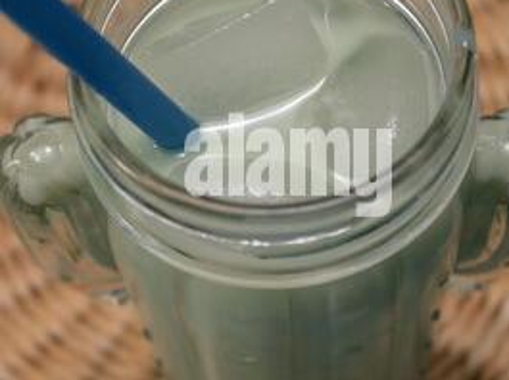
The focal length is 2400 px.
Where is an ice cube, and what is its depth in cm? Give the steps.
Position in the image: (241, 60)
Endpoints: (148, 73), (323, 47)
Span in pixels = sqrt((323 - 148)^2 + (73 - 47)^2) = 177 px
True span ≈ 3.5 cm
Depth = focal length * true span / span in pixels = 2400 * 3.5 / 177 = 47.5 cm
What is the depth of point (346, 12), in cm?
48.2
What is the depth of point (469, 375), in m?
0.523
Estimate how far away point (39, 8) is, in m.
0.416
